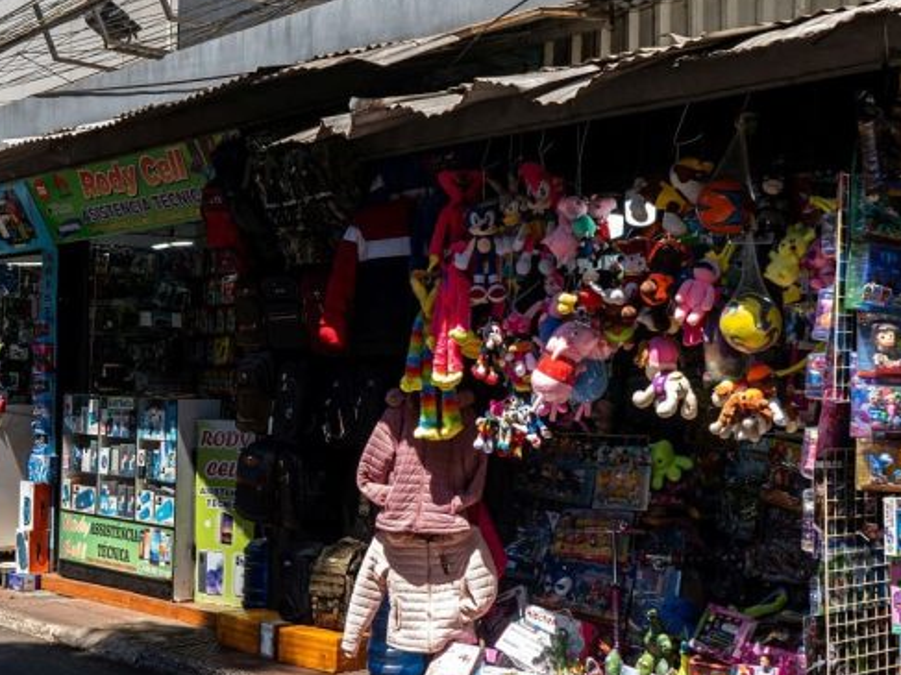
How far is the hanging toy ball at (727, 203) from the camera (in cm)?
590.6
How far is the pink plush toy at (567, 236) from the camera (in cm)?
659.4
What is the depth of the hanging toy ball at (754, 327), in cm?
573.8
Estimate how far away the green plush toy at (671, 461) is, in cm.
704.3
